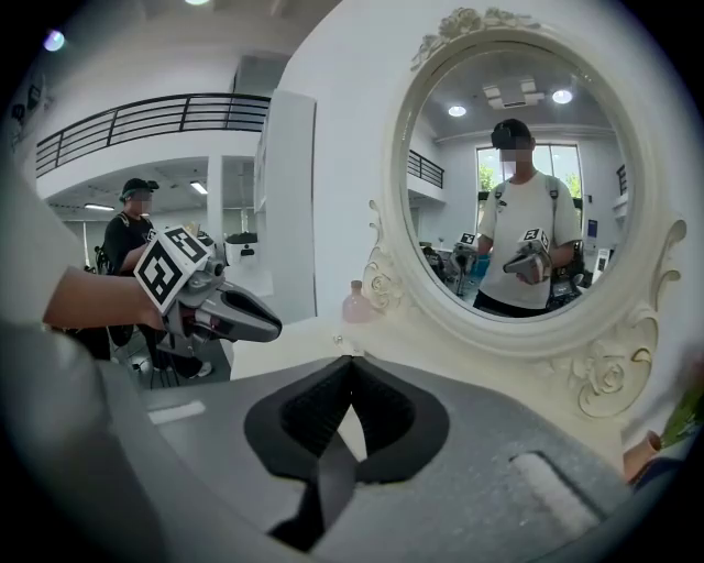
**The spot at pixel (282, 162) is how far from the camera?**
0.724 m

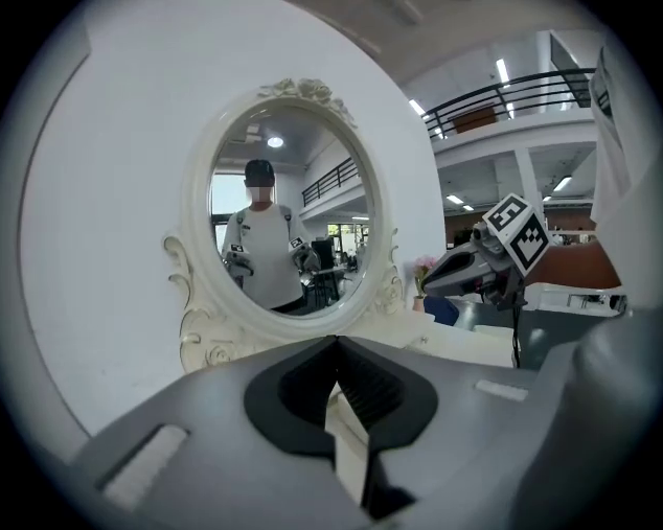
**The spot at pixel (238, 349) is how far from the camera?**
0.267 m

